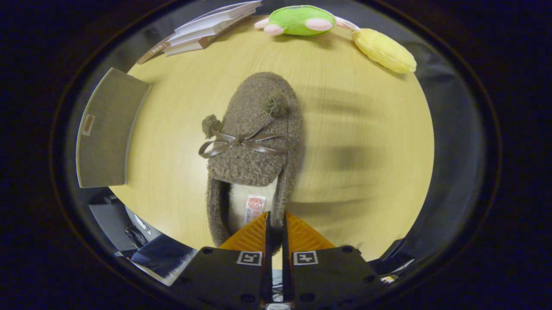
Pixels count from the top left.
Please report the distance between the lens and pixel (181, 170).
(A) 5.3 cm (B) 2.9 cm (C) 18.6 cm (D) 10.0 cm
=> C
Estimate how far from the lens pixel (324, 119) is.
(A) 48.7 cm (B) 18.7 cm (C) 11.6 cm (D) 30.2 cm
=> B
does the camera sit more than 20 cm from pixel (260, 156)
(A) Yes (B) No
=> B
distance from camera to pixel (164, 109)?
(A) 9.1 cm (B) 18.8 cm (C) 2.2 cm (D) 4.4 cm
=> B
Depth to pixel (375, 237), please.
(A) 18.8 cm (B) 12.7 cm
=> A
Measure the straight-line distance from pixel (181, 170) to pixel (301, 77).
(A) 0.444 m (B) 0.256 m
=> B
